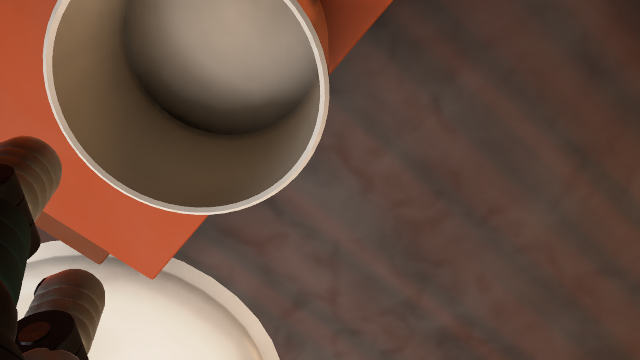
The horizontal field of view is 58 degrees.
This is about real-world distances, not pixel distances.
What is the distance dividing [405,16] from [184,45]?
0.119 meters

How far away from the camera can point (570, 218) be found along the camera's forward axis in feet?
1.212

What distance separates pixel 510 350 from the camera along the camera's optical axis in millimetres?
420

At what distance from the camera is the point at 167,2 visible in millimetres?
283

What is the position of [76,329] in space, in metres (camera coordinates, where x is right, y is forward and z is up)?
(-0.053, 0.126, -0.032)

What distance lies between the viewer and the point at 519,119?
34.1cm

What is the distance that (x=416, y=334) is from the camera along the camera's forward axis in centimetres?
41.7

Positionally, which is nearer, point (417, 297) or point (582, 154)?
point (582, 154)

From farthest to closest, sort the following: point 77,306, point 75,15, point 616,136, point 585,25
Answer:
point 616,136, point 585,25, point 75,15, point 77,306

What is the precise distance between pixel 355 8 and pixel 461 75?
8.0cm

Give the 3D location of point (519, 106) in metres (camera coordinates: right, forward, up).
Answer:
(0.116, 0.337, 0.043)

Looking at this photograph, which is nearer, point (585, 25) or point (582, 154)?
point (585, 25)

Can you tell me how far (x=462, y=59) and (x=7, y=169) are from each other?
0.265m

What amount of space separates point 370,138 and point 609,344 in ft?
0.774

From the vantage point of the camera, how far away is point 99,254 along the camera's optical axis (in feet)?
1.181

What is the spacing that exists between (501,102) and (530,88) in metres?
0.017

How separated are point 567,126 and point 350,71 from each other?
13.2 centimetres

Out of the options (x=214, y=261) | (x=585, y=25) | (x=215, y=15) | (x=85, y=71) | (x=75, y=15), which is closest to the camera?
(x=75, y=15)

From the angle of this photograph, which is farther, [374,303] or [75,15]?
[374,303]

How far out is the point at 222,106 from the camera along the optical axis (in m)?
0.307

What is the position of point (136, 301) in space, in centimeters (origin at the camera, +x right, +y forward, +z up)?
(-12.5, 39.5, -8.3)

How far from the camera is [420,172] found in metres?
0.358

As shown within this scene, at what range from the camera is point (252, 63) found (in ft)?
0.971
